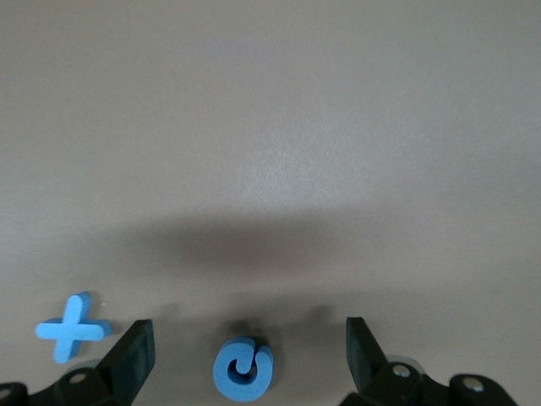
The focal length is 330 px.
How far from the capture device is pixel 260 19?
176 mm

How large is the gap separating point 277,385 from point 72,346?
0.11m

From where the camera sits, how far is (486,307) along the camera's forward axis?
0.17 meters

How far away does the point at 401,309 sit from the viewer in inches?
6.85

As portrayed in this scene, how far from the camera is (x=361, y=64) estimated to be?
0.573 ft

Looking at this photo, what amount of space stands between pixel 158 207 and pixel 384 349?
0.14 metres

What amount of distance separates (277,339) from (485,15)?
206mm

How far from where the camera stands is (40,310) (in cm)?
18.1

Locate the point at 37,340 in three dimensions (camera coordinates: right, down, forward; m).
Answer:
(-0.131, 0.076, 0.181)

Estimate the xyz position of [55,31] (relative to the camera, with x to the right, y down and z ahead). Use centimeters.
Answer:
(-12.0, -9.6, 18.0)

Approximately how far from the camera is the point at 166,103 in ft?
0.58

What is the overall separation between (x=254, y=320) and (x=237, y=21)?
16.2 centimetres

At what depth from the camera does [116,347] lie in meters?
0.12

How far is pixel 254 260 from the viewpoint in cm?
17.7

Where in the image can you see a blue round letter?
[243, 369]

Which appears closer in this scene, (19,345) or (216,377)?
(216,377)
